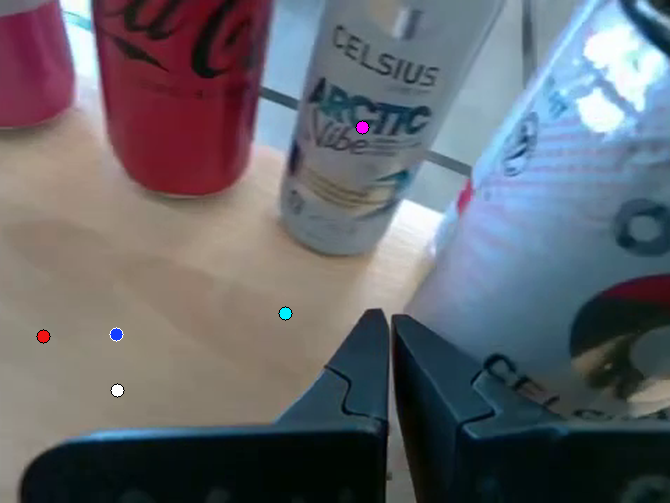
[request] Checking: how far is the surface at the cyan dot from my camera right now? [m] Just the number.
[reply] 0.198
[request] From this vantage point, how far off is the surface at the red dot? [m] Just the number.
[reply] 0.171
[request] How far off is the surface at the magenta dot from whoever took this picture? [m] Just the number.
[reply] 0.159
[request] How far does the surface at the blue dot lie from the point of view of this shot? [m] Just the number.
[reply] 0.177
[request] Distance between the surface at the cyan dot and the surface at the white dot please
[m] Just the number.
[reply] 0.069
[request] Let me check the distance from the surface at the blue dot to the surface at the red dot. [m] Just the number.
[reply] 0.024
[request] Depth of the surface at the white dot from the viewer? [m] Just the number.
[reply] 0.165
